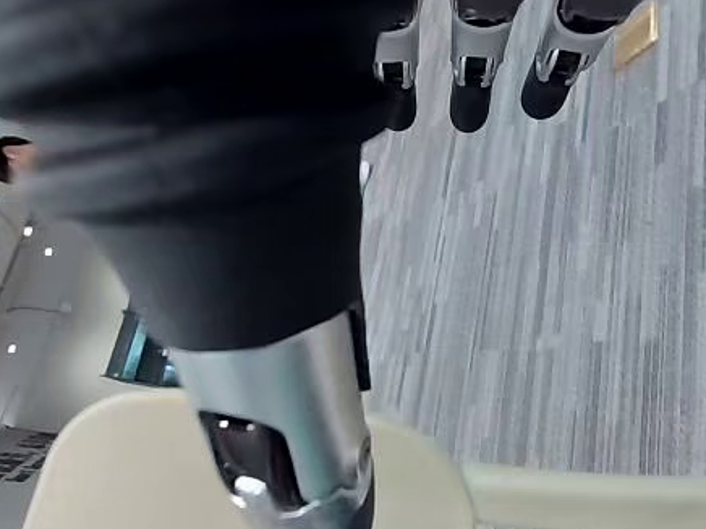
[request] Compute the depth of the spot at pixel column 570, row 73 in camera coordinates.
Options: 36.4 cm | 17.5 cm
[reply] 17.5 cm
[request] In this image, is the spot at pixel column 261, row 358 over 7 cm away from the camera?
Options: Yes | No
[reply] No
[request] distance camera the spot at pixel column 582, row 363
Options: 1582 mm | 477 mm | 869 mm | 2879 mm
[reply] 869 mm
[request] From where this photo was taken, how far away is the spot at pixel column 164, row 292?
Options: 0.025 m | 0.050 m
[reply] 0.050 m
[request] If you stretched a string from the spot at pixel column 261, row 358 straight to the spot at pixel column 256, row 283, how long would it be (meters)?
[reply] 0.008 m
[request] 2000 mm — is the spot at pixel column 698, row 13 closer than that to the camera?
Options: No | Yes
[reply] Yes
